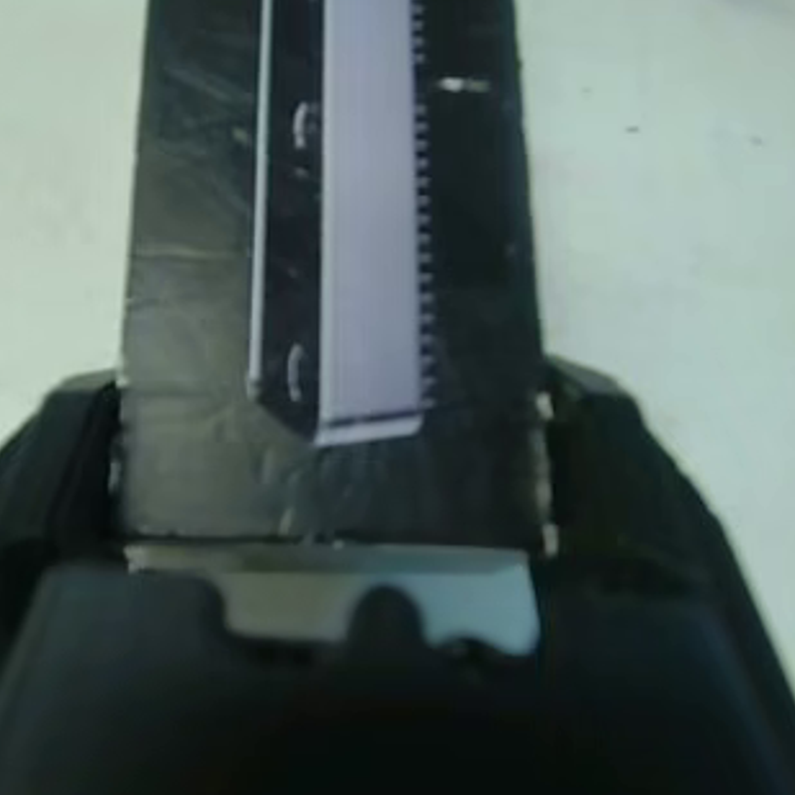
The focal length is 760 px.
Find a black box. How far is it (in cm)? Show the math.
Position in the image: (333, 346)
Opposite edges: (137, 182), (526, 189)
Size in pixels = sqrt((526 - 137)^2 + (189 - 182)^2) = 389 px
Actual size ≈ 5.7 cm
Depth = focal length * actual size / size in pixels = 760 * 5.7 / 389 = 11.1 cm
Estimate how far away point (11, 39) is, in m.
0.171
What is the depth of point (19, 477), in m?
0.083
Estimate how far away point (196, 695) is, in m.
0.051
